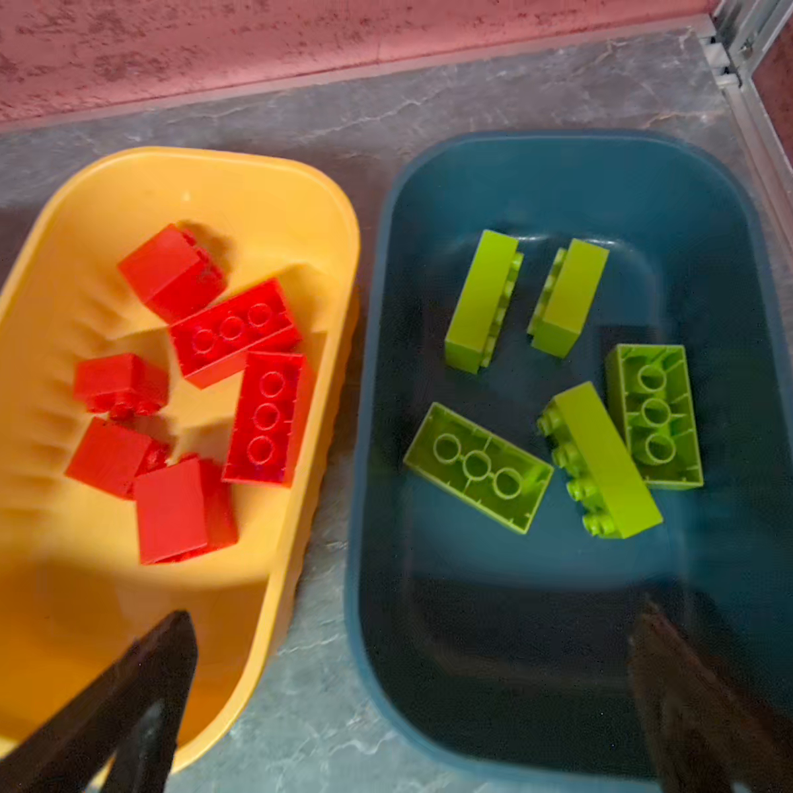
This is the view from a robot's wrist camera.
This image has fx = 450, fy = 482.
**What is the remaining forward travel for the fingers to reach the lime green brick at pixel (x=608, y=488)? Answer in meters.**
0.091 m.

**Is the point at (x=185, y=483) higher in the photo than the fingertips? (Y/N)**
Y.

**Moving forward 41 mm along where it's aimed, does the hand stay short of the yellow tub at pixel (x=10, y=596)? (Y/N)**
Y.

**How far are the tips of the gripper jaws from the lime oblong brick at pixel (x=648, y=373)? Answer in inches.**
7.3 in.

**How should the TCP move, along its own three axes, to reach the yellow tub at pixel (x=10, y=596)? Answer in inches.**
Left by 7.5 in, down by 3.8 in, forward by 3.5 in.

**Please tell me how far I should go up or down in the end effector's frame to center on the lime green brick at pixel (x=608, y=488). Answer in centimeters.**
Down by 3.7 cm.

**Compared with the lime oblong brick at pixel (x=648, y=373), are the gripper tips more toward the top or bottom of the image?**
Bottom.

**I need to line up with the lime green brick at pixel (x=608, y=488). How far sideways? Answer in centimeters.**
Right by 9.0 cm.

